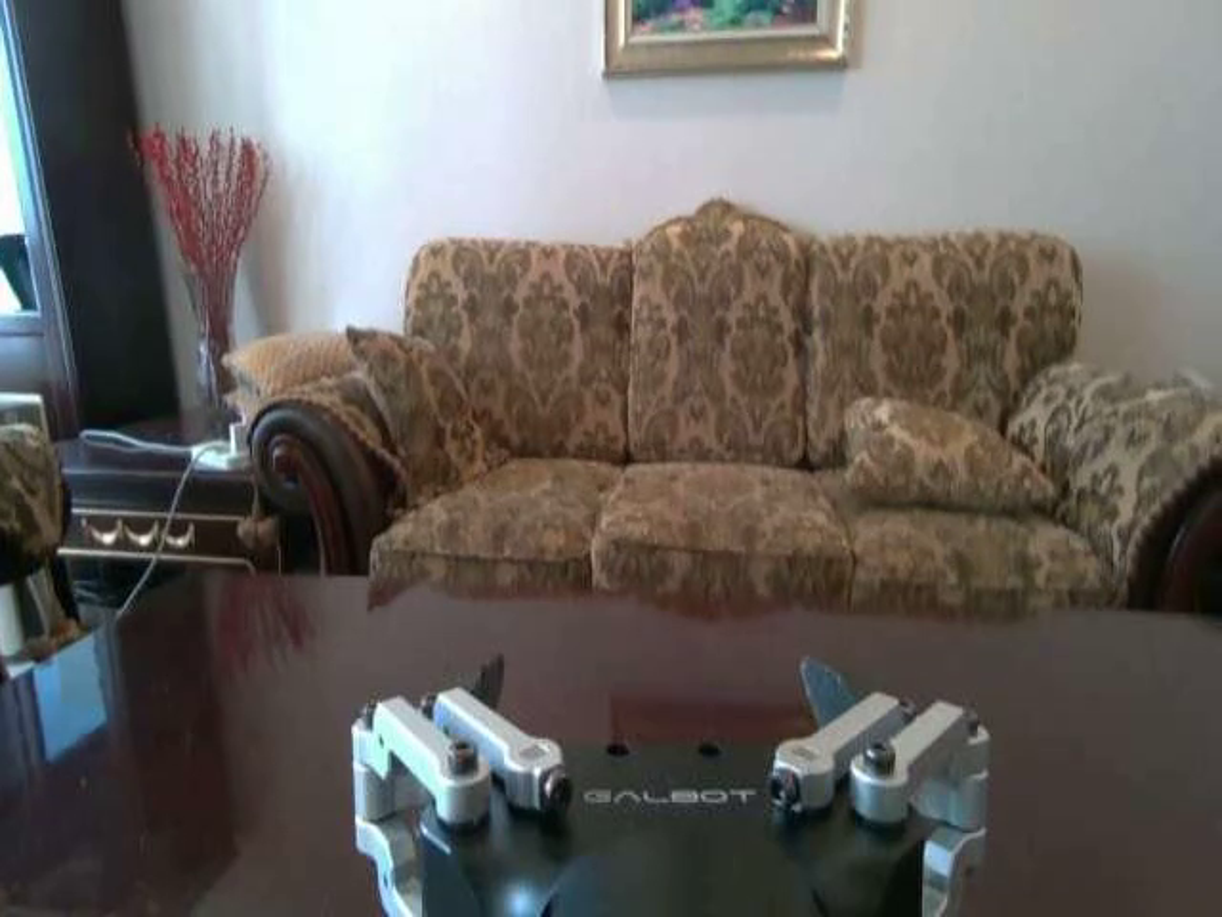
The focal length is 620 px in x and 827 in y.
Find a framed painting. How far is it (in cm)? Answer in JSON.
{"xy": [655, 37], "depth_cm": 212.9}
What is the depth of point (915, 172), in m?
2.064
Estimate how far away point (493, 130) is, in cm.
224.7
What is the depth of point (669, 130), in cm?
216.6
